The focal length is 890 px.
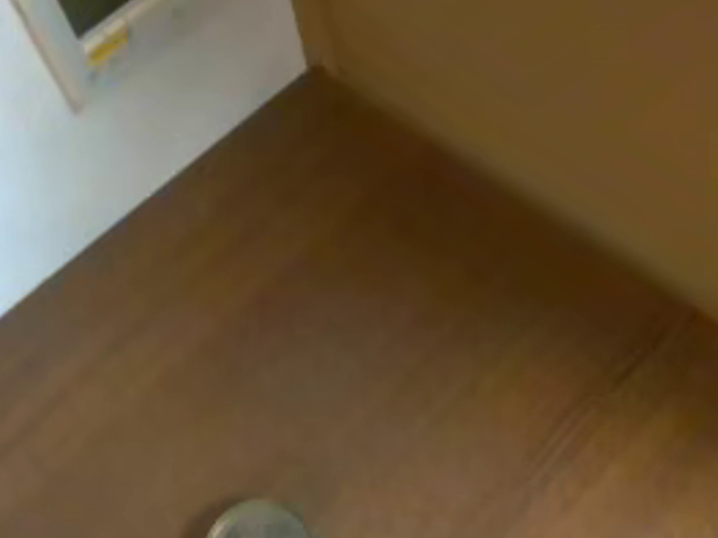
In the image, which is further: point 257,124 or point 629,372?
point 257,124

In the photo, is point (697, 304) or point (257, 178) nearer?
point (697, 304)

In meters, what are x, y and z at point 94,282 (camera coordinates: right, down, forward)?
(-0.225, 0.012, 0.747)

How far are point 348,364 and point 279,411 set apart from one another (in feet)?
0.205

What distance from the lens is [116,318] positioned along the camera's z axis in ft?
2.373

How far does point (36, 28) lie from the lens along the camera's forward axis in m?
0.595

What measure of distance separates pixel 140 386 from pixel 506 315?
0.289 metres

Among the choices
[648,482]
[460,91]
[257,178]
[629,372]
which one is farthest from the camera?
[257,178]

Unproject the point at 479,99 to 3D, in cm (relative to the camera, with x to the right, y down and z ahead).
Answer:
(9.4, -13.3, 70.2)

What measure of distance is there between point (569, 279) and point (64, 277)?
16.52 inches

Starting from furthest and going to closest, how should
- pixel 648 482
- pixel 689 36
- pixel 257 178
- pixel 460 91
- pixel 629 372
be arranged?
pixel 257 178, pixel 460 91, pixel 629 372, pixel 648 482, pixel 689 36

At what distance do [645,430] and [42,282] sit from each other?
49.8 centimetres

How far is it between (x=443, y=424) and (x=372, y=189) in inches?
8.88

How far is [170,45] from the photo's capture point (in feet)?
2.280

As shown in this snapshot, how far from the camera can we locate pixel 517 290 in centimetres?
69.6

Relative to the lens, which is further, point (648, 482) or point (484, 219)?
point (484, 219)

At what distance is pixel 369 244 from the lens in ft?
2.418

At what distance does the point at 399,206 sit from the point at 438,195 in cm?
3.4

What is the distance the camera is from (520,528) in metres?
0.596

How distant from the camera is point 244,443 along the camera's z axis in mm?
651

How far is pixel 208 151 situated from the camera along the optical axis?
81.2 cm

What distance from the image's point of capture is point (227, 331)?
705 millimetres

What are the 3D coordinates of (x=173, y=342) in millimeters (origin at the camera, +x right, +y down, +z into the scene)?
(-149, 59, 706)
